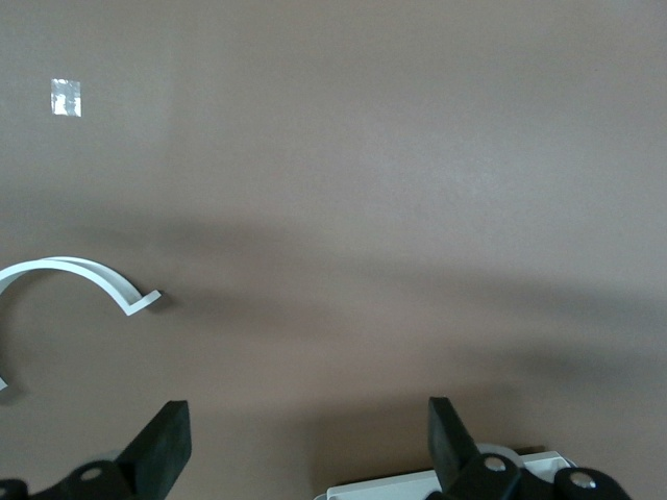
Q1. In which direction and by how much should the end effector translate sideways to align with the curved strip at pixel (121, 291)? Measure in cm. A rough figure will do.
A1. That's 19 centimeters left.

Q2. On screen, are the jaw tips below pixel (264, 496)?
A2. No.

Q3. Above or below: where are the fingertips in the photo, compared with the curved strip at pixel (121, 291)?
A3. The fingertips appear below the curved strip at pixel (121, 291) in the photo.

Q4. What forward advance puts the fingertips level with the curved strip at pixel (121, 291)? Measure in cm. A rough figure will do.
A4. 20 centimeters or so.

